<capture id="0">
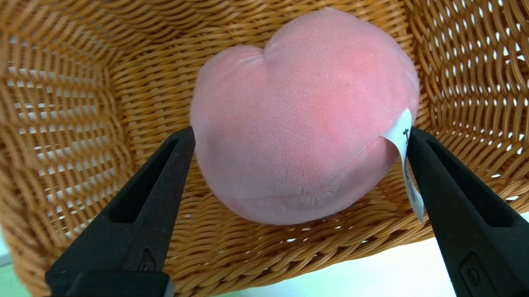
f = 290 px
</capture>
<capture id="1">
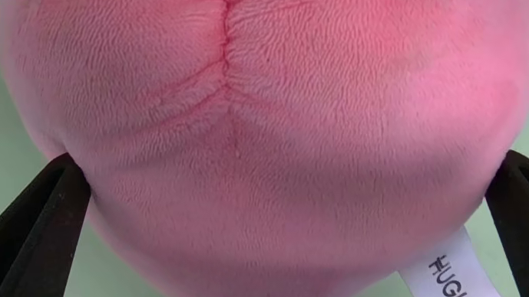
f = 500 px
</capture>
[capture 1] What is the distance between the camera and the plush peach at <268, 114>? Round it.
~8 centimeters

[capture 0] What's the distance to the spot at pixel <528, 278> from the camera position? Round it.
~6 centimeters

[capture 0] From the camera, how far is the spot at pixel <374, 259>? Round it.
~22 centimeters

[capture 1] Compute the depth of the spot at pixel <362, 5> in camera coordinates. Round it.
~8 centimeters

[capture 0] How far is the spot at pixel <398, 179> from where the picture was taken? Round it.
~17 centimeters

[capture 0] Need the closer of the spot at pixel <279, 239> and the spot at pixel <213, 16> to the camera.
The spot at pixel <279, 239>

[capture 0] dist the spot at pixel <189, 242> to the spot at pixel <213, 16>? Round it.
~16 centimeters

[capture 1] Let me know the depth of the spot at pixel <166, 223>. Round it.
~10 centimeters

